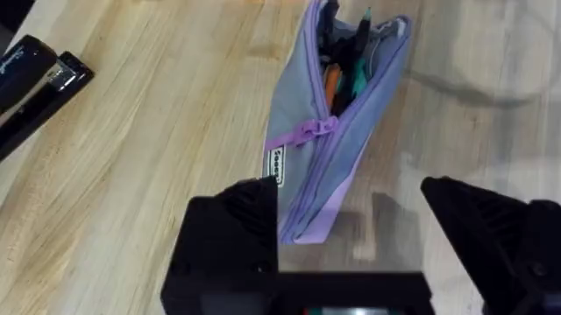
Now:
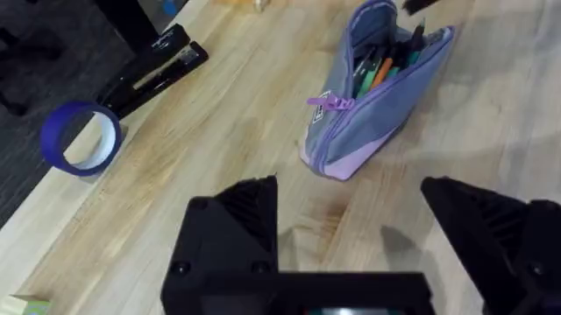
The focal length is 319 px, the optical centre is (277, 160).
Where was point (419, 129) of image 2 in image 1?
[388, 159]
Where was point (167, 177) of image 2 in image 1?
[64, 269]
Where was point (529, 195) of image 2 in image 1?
hidden
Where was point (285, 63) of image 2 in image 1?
[206, 76]
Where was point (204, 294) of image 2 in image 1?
on the gripper
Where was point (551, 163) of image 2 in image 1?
[534, 186]
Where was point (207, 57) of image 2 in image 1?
[91, 74]
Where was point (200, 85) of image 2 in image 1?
[88, 119]
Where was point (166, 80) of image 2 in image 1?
[35, 116]
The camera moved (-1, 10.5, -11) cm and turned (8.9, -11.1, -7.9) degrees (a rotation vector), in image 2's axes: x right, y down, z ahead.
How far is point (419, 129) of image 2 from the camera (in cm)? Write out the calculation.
Match in image 1: (388, 159)
Lens distortion: small
With the camera's turn undone = (388, 159) rotated by (-8.9, 11.1, 7.9) degrees = (461, 233)
Shift in y = 233 − 129 = 104 px
Pixels from centre = 233 − 160 = 73 px
Depth = (focal length × move down − pixels from centre × move ahead) ÷ shift = (319 × 10.5 − 73 × (-11)) ÷ 104 = (3349.5 − (-803)) ÷ 104 = 4152.5 ÷ 104 = 39.9 cm
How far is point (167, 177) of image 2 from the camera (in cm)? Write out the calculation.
Match in image 1: (64, 269)
Lens distortion: small
With the camera's turn undone = (64, 269) rotated by (-8.9, 11.1, 7.9) degrees = (120, 287)
Shift in y = 287 − 177 = 110 px
Pixels from centre = 287 − 160 = 127 px
Depth = (focal length × move down − pixels from centre × move ahead) ÷ shift = (319 × 10.5 − 127 × (-11)) ÷ 110 = (3349.5 − (-1397)) ÷ 110 = 4746.5 ÷ 110 = 43.1 cm
